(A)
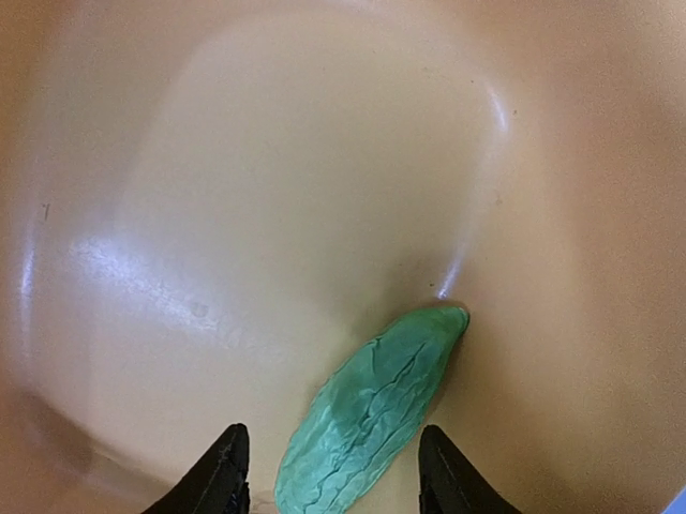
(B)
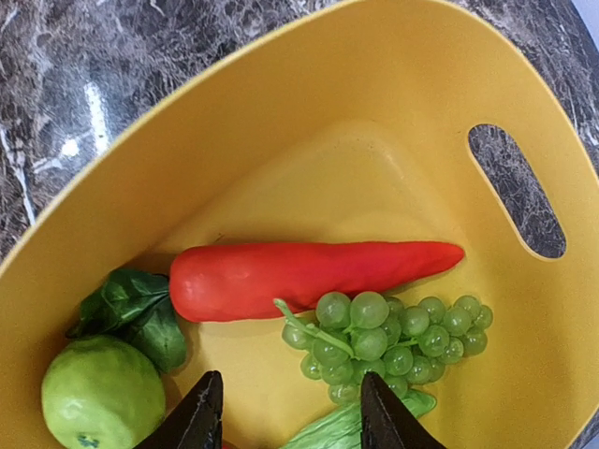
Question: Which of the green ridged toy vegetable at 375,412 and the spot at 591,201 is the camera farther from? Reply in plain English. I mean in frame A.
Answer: Of the green ridged toy vegetable at 375,412 and the spot at 591,201, the more distant from the viewpoint is the green ridged toy vegetable at 375,412.

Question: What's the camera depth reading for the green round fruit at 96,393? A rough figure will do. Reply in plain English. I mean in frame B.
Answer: The camera sees the green round fruit at 96,393 at a depth of 5 in.

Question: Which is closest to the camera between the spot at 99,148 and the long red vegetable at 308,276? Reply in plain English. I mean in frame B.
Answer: Between the spot at 99,148 and the long red vegetable at 308,276, the lens is nearest to the long red vegetable at 308,276.

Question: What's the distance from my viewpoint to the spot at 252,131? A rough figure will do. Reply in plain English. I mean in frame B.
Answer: The spot at 252,131 lies at roughly 5 in from the camera.

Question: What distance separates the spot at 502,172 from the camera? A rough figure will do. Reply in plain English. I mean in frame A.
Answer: The spot at 502,172 appears at a camera distance of 5 in.

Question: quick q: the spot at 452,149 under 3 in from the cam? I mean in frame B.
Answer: Nope

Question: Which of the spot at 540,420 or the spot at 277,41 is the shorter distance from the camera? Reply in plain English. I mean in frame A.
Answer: Looking at the spot at 540,420 and the spot at 277,41, what sits nearer the lens is the spot at 540,420.

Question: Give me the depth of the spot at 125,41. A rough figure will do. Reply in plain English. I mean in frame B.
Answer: The spot at 125,41 is at a depth of 8 in.

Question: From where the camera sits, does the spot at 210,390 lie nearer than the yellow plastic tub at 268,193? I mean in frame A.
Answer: Nope

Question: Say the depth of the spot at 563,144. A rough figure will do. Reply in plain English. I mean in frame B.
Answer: As far as I can tell, the spot at 563,144 is 4 in from the camera.

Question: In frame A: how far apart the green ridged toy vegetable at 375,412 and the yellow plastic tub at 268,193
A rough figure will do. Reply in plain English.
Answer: The vector from the green ridged toy vegetable at 375,412 to the yellow plastic tub at 268,193 has a length of 3 in.

